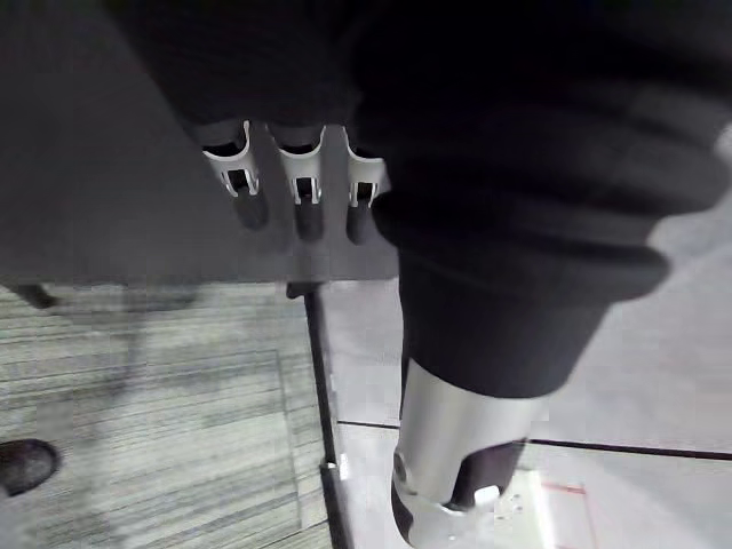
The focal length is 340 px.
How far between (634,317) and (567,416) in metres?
0.120

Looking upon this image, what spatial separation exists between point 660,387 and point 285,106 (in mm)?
356

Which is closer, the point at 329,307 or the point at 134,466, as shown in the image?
the point at 134,466

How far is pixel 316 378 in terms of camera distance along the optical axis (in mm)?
696

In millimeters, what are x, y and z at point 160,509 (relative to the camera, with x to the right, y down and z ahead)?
(-319, 335, 515)

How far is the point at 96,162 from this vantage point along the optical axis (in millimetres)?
132

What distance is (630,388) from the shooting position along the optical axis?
303mm

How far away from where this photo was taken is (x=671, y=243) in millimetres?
275

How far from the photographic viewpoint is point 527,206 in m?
0.047

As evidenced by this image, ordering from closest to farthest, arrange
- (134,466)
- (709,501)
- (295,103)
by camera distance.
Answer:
(295,103) → (709,501) → (134,466)

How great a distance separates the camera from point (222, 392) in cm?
59.7

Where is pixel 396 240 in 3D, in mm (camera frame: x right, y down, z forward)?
(4, -8, 61)

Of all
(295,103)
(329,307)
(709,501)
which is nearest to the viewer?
(295,103)

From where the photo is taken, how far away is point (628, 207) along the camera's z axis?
0.046 m

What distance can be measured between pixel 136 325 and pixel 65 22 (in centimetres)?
52.9

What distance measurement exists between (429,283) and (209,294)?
0.634 metres

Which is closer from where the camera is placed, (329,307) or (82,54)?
(82,54)

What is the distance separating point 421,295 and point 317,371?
2.206 feet

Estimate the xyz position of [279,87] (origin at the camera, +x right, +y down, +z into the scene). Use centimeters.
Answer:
(-1.7, -3.6, 6.4)

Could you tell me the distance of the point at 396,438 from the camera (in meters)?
0.621

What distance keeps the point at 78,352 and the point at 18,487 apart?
173 mm

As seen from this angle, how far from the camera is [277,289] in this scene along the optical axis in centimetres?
69.1

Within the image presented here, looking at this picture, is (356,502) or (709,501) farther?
(356,502)
